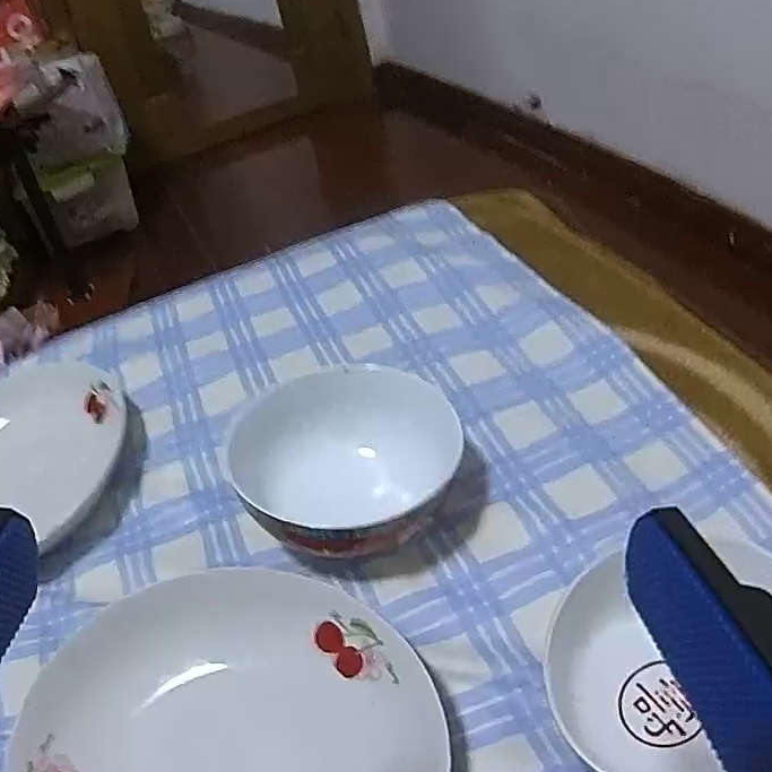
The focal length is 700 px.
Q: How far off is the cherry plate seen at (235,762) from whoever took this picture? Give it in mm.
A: About 249 mm
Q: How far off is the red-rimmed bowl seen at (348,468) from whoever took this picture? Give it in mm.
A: About 368 mm
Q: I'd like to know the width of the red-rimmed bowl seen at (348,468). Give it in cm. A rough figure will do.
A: About 11 cm
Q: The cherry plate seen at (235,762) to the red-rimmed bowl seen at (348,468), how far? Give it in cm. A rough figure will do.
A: About 17 cm
